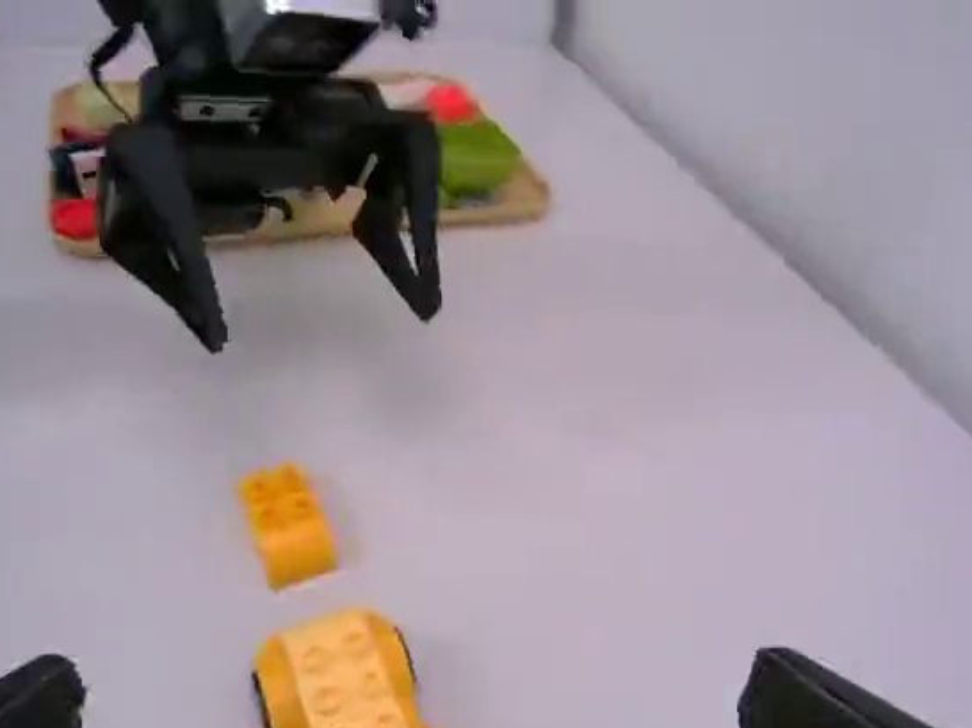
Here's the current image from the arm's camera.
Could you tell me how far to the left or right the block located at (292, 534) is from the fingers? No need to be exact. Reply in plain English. From here, 55 mm left.
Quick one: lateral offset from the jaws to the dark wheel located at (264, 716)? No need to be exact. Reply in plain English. Around 57 mm left.
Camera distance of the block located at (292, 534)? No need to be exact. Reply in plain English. The block located at (292, 534) sits about 314 mm away.
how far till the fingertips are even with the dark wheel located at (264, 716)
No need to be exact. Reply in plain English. Still 119 mm.
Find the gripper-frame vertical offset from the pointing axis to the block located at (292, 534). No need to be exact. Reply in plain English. The TCP, moving up or down in the end effector's frame to center on the block located at (292, 534), needs to go 104 mm down.
